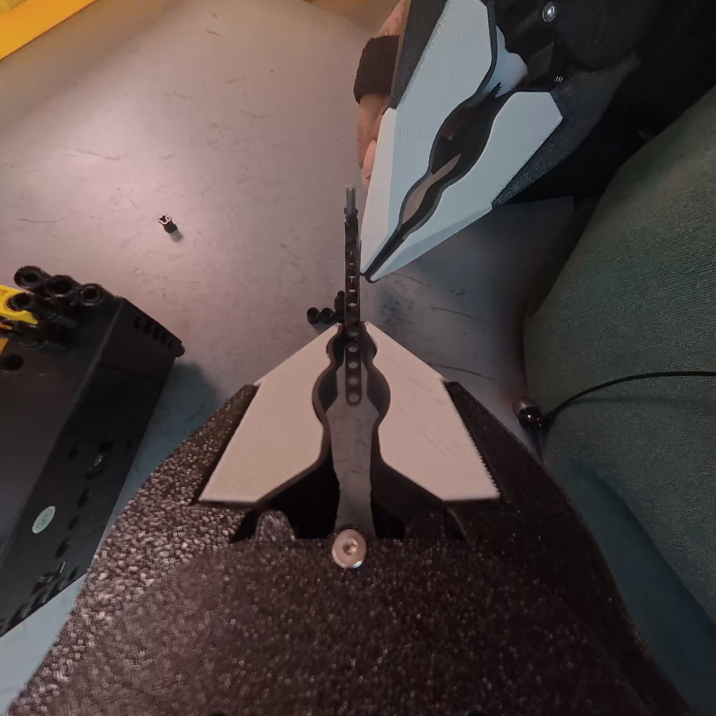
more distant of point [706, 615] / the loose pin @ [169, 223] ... loose pin @ [169, 223]
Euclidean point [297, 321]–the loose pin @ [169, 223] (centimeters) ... 10
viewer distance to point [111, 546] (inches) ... 2
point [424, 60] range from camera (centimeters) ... 11
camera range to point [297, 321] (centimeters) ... 18
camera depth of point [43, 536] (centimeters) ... 9
